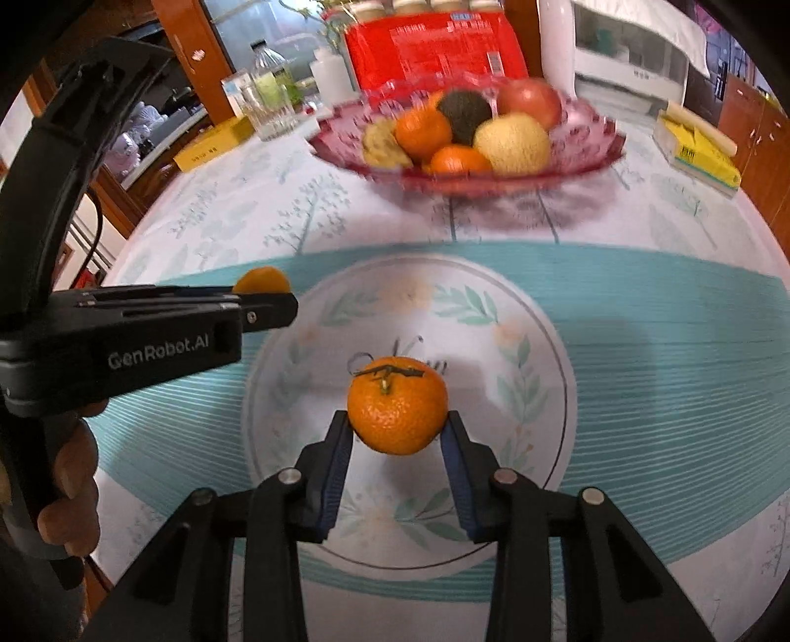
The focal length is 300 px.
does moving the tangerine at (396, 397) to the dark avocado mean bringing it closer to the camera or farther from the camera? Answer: Farther.
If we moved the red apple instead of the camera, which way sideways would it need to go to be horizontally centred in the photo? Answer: Left.
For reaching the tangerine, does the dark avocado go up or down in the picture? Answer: Down.
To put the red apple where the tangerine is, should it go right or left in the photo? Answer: Left.
